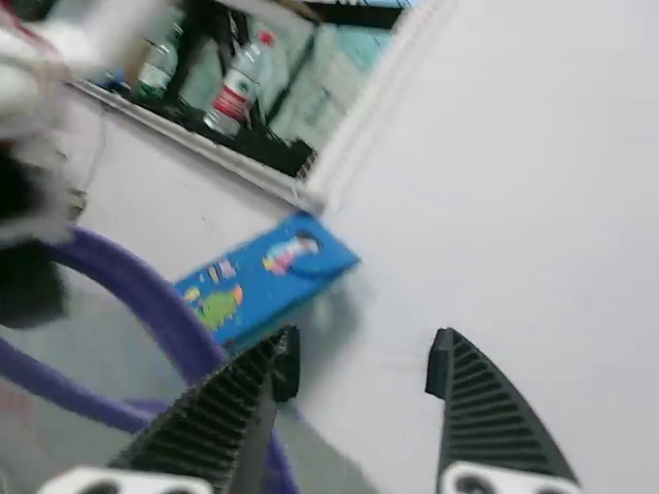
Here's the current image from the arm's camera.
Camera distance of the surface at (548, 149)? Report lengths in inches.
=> 21in
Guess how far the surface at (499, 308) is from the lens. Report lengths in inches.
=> 20in
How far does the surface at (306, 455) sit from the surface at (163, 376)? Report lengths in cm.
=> 19cm
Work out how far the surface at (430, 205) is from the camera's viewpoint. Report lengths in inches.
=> 23in
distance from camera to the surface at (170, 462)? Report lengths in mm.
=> 77mm
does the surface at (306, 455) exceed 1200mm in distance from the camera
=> No
